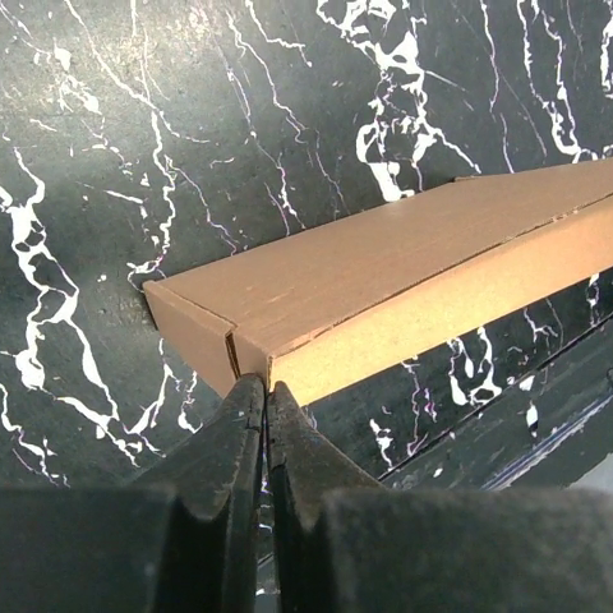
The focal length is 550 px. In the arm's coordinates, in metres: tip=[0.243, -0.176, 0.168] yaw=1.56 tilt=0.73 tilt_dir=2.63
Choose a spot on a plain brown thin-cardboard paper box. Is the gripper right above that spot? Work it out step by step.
Plain brown thin-cardboard paper box: at (314, 309)
Going straight down, the gripper lands at: (201, 323)
Offset right in the image ~ 0.023 m
Offset up in the image ~ 0.013 m
Image right, in the arm's axes = (cos(yaw), sin(yaw)) = (cos(1.56), sin(1.56)) = (0.011, 1.000)
Image up, in the arm's axes = (-sin(yaw), cos(yaw)) = (-1.000, 0.011)
Move = offset right * image right + offset up * image up = 0.023 * (0.011, 1.000) + 0.013 * (-1.000, 0.011) = (-0.013, 0.023) m
New position = tip + move = (0.243, -0.176) + (-0.013, 0.023) = (0.230, -0.153) m
Length of the move = sqrt((-0.013)**2 + 0.023**2) = 0.026 m
Lined up (within 0.02 m)? 0.026 >= 0.02, so no
